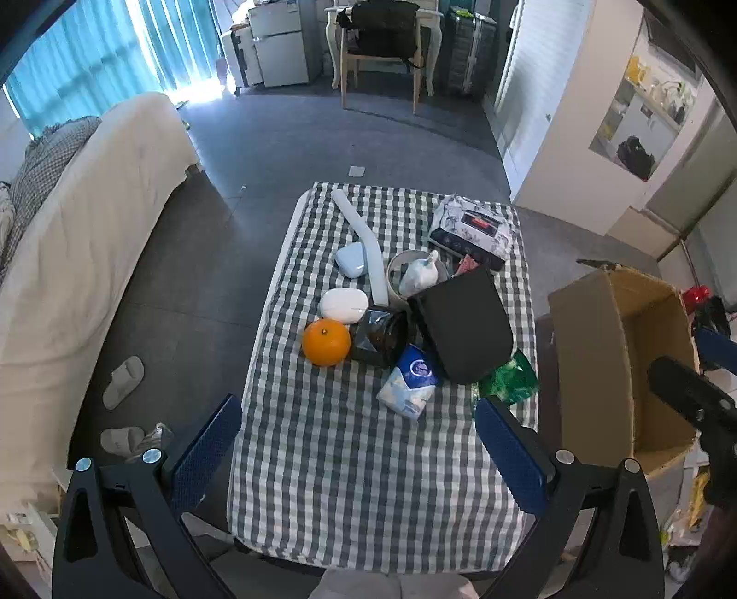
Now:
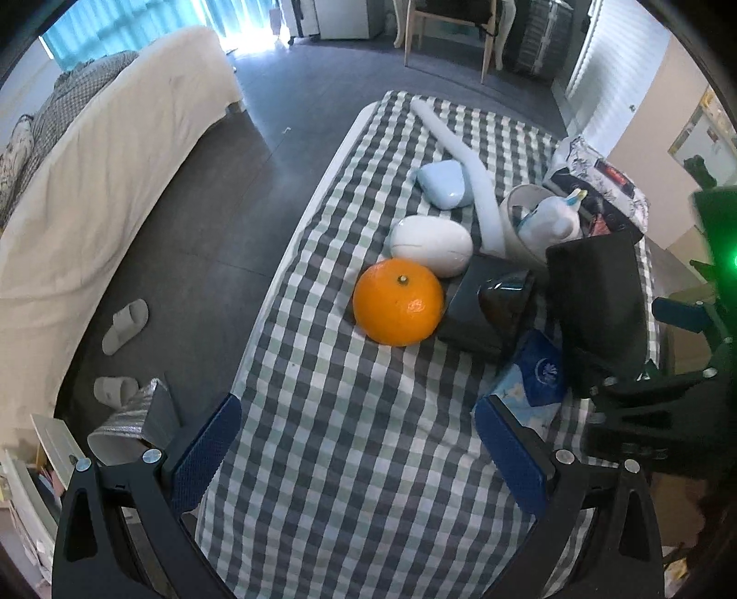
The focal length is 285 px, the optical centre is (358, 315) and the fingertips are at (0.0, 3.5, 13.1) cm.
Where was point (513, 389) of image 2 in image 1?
[396, 380]
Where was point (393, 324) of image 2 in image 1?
[324, 355]
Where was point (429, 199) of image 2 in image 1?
[343, 273]
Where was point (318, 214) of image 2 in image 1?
[276, 293]
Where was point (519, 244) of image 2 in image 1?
[396, 296]
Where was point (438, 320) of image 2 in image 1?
[348, 349]
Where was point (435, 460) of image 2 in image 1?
[363, 428]
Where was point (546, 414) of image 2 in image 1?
[423, 393]
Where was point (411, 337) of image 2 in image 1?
[335, 360]
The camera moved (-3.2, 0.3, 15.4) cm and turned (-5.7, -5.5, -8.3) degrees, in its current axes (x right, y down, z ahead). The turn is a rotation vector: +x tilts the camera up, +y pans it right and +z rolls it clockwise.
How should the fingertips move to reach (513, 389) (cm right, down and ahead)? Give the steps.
Same point in image 1: (396, 380)
Lens distortion: too large to triangulate
Depth: about 15.4 cm
Right of the camera: about 9.6 cm
Down from the camera: about 4.6 cm
From the fingertips = (right, down, depth) - fingertips = (9.6, 4.6, 15.4) - (0.0, 3.5, 13.1) = (9.6, 1.1, 2.3) cm
If I closed now, would that point be between the fingertips? no
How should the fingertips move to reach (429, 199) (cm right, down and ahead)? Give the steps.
Same point in image 1: (343, 273)
Lens distortion: too large to triangulate
Depth: about 22.2 cm
Right of the camera: about 6.0 cm
Down from the camera: about -9.9 cm
From the fingertips = (right, down, depth) - fingertips = (6.0, -9.9, 22.2) - (0.0, 3.5, 13.1) = (6.0, -13.4, 9.1) cm
If I closed now, would that point be between the fingertips? no
